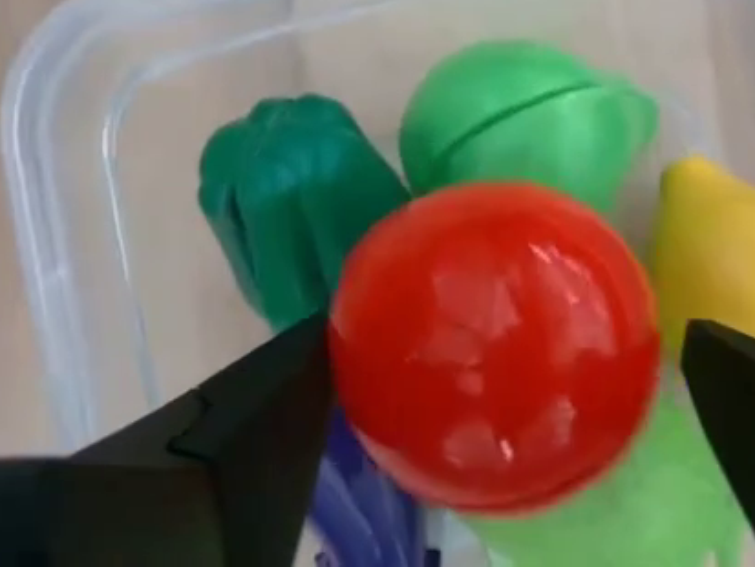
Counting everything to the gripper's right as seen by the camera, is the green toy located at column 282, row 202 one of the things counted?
No.
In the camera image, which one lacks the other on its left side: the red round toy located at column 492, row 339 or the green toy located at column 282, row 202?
The green toy.
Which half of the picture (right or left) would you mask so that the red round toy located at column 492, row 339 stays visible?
Left.
